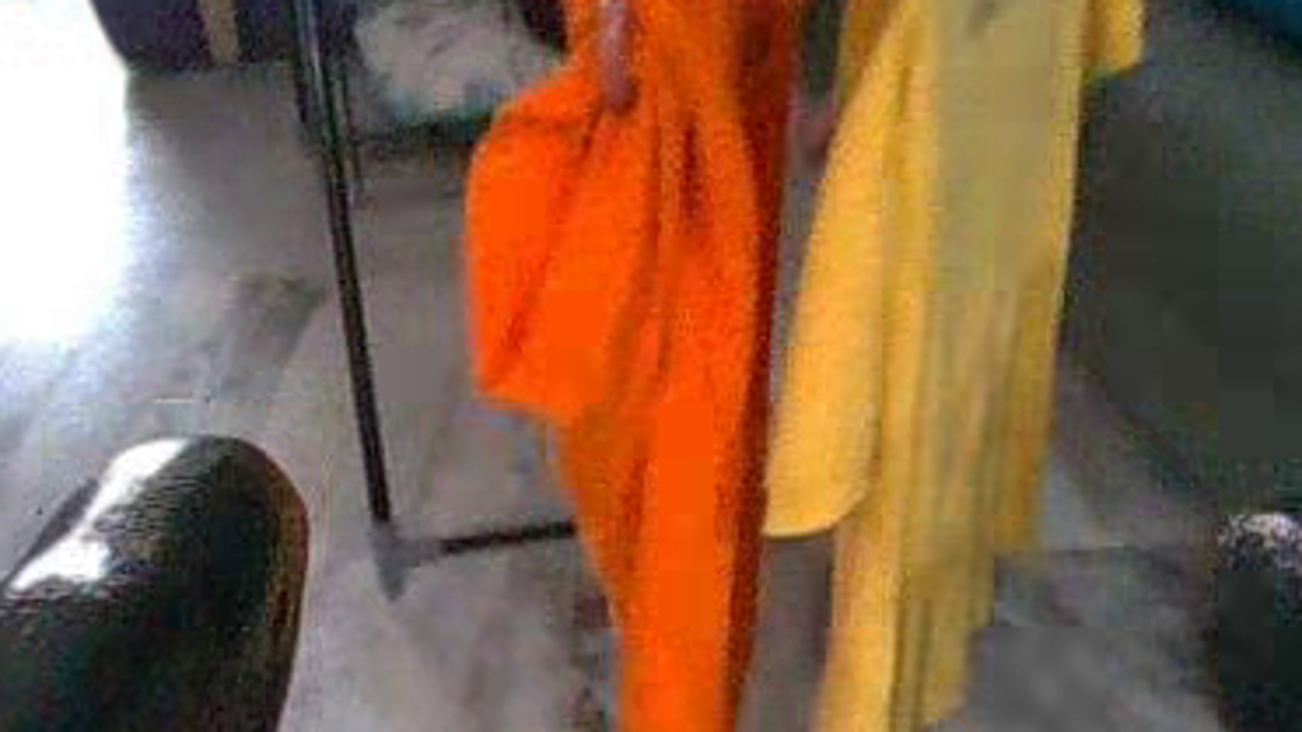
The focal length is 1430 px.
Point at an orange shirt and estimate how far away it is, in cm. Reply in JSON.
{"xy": [624, 222], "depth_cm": 48.9}
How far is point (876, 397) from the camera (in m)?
0.556
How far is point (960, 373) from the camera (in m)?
0.654
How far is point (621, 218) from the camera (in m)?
0.489
